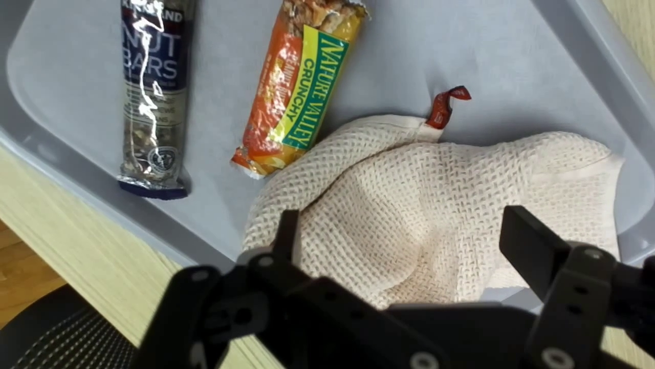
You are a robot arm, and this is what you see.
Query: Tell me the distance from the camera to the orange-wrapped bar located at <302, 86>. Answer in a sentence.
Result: It's about 20.3 cm away.
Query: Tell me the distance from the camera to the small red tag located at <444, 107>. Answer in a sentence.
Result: It's about 22.4 cm away.
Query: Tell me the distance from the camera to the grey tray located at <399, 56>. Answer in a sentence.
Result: It's about 21.6 cm away.
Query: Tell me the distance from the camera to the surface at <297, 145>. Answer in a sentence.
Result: It's about 22.1 cm away.
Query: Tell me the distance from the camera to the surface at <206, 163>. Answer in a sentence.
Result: It's about 25.8 cm away.
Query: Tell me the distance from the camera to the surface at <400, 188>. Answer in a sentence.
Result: It's about 24.0 cm away.
